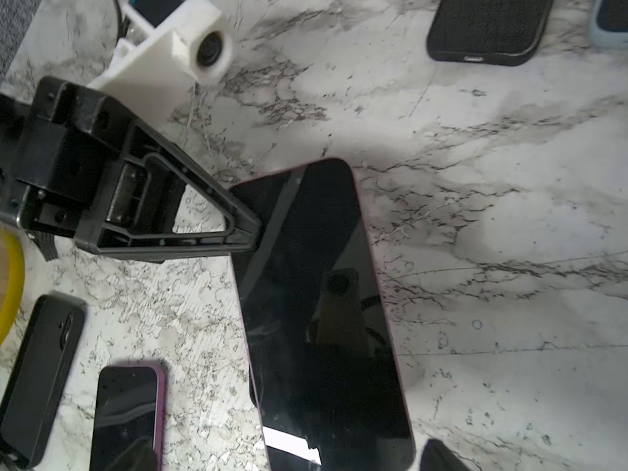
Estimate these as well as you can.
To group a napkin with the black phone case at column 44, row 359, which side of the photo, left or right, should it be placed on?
Left.
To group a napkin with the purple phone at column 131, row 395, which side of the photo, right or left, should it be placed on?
Left.
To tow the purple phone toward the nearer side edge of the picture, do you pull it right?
No.
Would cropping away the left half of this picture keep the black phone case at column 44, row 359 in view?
No.
